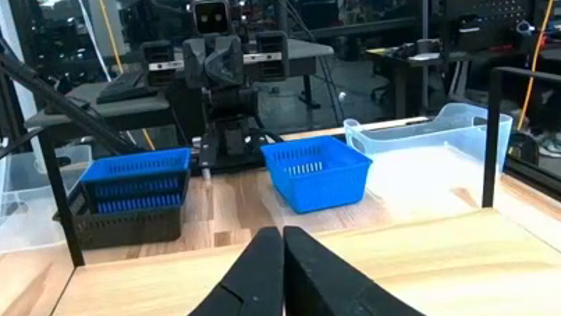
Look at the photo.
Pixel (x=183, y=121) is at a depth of 111.6 cm.
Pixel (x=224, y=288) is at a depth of 7.2 cm.
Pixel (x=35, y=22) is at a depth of 332.1 cm.
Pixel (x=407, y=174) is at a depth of 68.2 cm.
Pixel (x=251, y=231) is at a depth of 55.2 cm.
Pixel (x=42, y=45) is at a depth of 336.1 cm.
